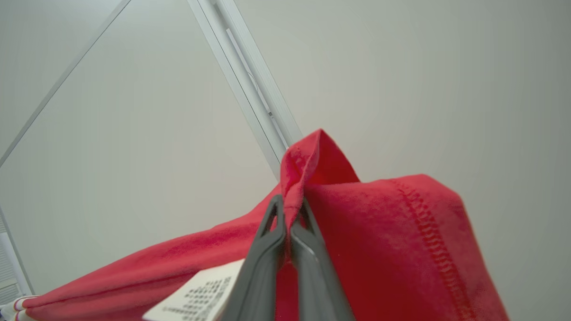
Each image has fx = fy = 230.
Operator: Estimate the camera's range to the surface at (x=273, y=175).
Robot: 40.7 cm
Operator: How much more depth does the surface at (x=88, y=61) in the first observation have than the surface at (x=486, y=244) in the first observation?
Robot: 23.0 cm
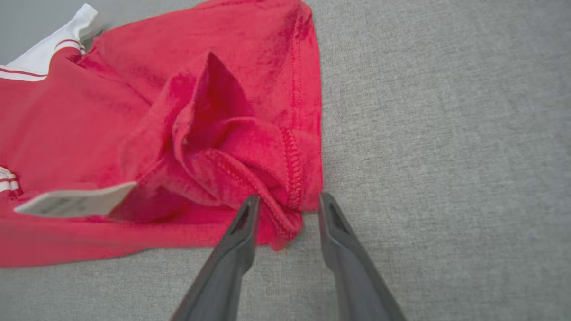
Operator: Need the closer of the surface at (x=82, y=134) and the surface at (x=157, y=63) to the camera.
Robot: the surface at (x=157, y=63)
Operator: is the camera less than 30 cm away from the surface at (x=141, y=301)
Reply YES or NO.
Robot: YES
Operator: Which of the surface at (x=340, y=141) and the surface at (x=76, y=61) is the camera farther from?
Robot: the surface at (x=76, y=61)
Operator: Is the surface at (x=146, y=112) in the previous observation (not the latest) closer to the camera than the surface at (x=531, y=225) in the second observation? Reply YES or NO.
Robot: NO
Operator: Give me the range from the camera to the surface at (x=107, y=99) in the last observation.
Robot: 17.0 cm
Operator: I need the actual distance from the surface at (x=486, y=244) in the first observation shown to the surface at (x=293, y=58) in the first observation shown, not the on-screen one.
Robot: 38.7 cm
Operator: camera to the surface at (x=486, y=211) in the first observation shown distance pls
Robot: 30.0 cm
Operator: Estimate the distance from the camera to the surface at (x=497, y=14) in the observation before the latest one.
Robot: 27.9 cm
